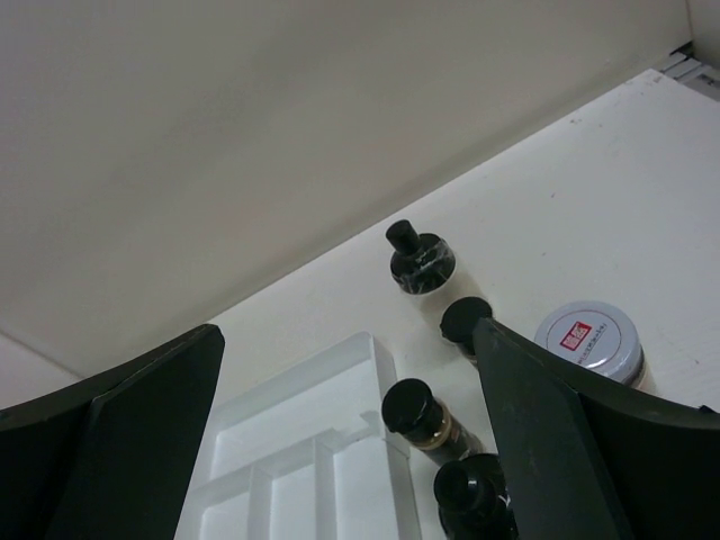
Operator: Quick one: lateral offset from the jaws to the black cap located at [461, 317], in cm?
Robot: 8.0 cm to the right.
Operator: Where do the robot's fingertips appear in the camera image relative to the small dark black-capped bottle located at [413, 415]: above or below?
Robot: Above.
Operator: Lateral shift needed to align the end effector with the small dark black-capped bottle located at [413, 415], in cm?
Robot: 4.0 cm to the right.
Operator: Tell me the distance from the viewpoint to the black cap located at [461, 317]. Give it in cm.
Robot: 33.1 cm.
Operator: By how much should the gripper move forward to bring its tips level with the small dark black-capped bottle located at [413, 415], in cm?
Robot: 3.8 cm.
